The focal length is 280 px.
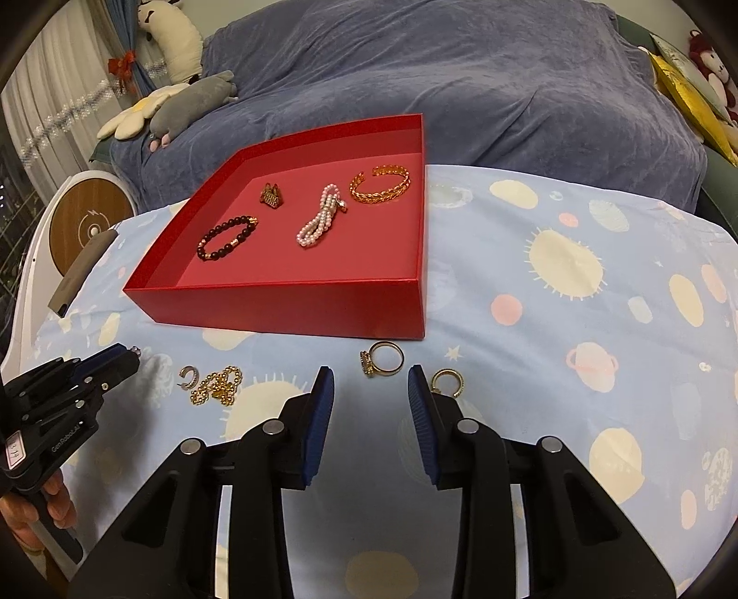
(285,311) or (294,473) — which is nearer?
(294,473)

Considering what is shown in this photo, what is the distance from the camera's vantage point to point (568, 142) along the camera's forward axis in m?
0.482

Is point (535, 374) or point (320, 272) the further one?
point (320, 272)

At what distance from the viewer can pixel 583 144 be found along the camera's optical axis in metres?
0.469

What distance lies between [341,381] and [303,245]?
11.5cm

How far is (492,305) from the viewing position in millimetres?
162

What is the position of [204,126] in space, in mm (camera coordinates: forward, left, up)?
(743, 586, 612)

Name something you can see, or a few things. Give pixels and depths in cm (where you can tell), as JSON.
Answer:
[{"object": "gold ring", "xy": [383, 360]}, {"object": "red box", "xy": [295, 304], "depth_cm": 14.3}]

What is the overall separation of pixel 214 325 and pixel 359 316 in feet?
0.375

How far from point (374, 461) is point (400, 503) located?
0.084ft

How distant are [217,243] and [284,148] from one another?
5.71 inches

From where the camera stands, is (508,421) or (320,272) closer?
(508,421)

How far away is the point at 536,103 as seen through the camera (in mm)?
472

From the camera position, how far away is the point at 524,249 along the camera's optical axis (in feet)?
0.607

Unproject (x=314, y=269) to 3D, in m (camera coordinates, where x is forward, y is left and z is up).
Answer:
(0.207, 0.040, 0.022)

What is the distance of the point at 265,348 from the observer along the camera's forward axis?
172 millimetres

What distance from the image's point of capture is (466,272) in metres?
0.181

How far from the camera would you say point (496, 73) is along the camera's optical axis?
56.0cm
